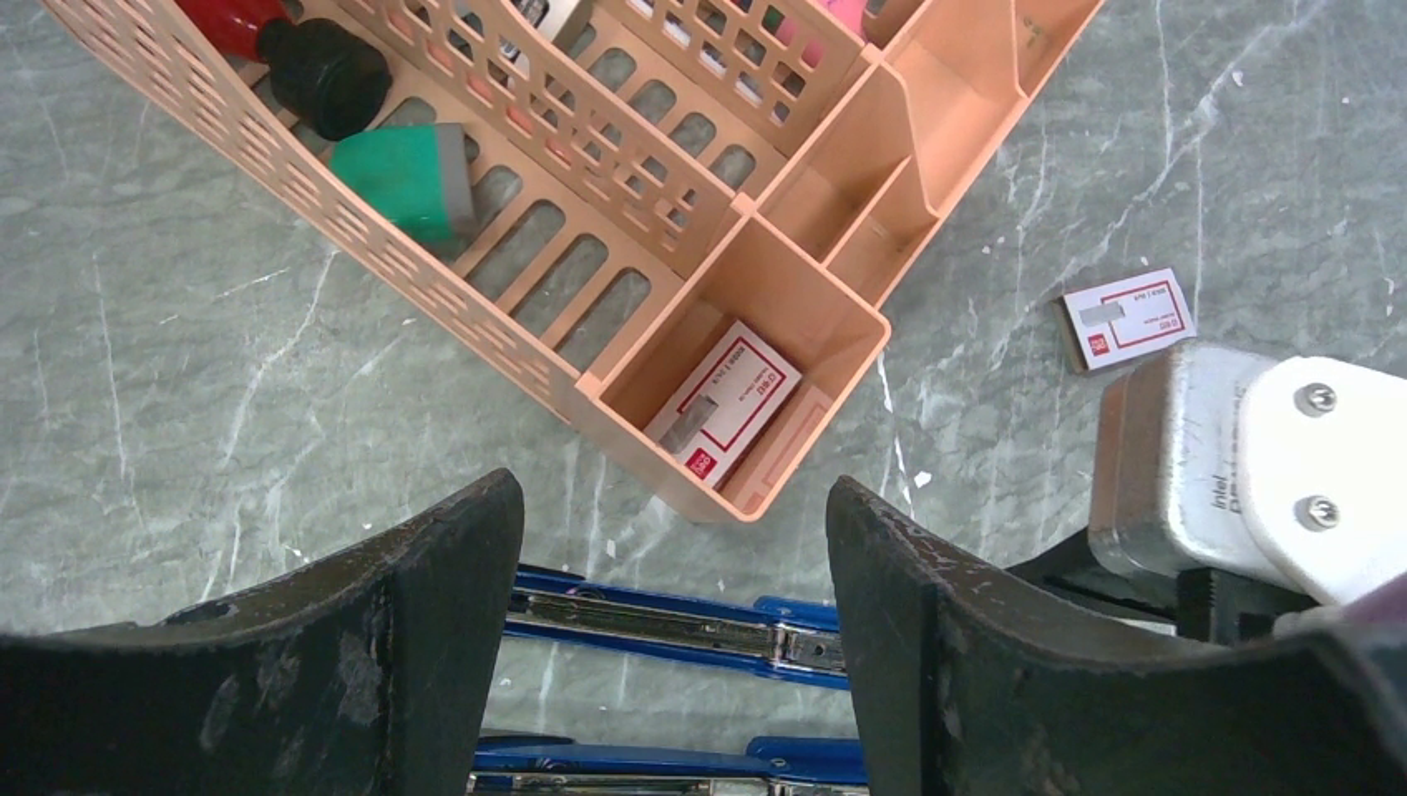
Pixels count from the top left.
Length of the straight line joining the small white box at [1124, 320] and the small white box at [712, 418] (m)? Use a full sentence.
The actual distance between the small white box at [1124, 320] and the small white box at [712, 418] is close to 0.218 m.
